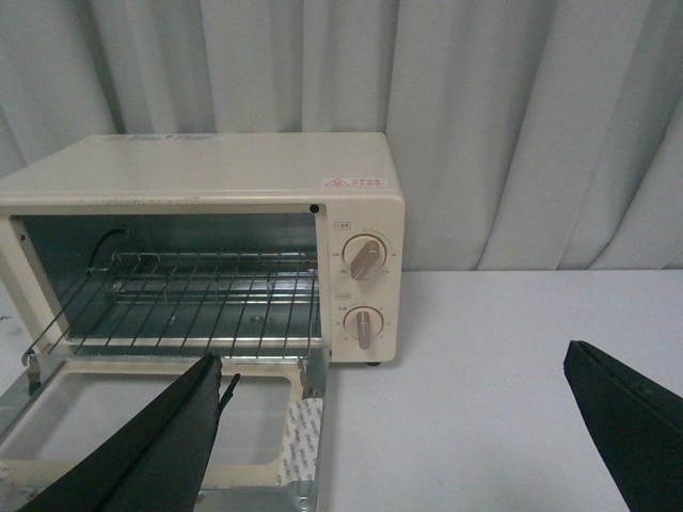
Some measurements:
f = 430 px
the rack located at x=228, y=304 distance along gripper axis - 32.1 centimetres
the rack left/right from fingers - 13.9 centimetres left
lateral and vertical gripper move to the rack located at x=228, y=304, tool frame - 13.9 centimetres left, 21.8 centimetres down
